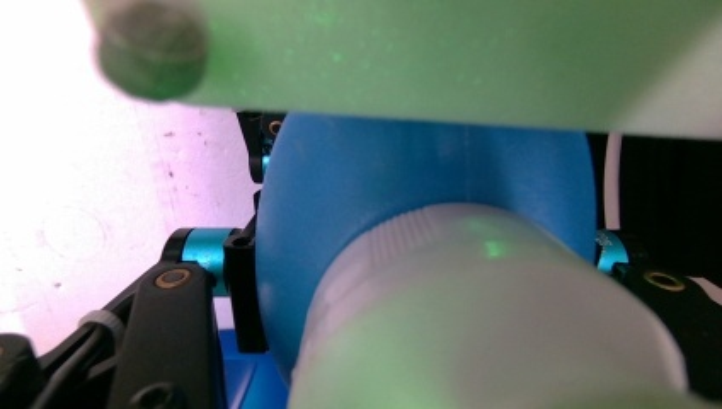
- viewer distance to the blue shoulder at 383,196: 0.08 m
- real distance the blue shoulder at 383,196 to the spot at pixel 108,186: 0.30 m
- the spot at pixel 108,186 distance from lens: 0.29 m
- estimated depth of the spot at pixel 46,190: 0.29 m
